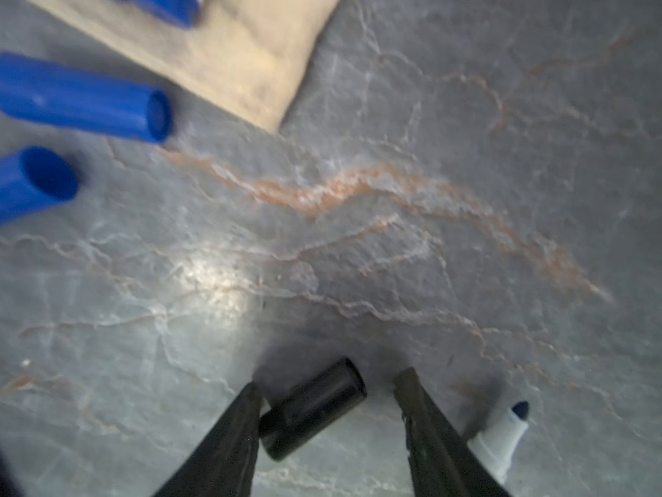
What distance is the spot at <313, 442> from the camera at in m?
0.103 m
Determine whether the spot at <255, 316> is positioned at a distance of less than 0.2 m from the camera. (yes/no)
yes
Could you estimate how far the spot at <135, 318> is from the camera in m?
0.089 m
How far back from the lens is the spot at <33, 273> in m?
0.084 m
